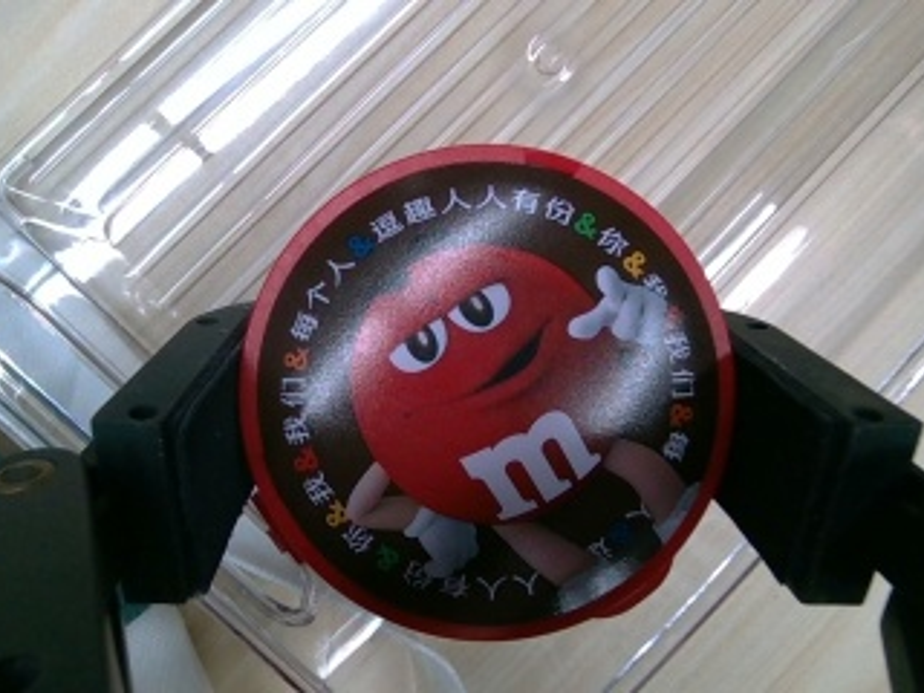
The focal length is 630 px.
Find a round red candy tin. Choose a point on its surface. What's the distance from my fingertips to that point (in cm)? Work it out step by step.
Where the fingertips would meet: at (486, 388), depth ~ 11.4 cm
Round red candy tin: at (489, 379), depth ~ 7.9 cm
Ahead = object depth - fingertip depth = 7.9 - 11.4 = -3.5 cm
Right of the fingertips ~ -0.3 cm
Down from the fingertips ~ -0.3 cm
Total distance = sqrt(ahead**2 + right**2 + down**2) = sqrt((-3.5)**2 + (-0.3)**2 + (-0.3)**2) = 3.5 cm
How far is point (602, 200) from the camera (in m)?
0.081
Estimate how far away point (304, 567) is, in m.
0.164
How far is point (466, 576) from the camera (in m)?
0.080
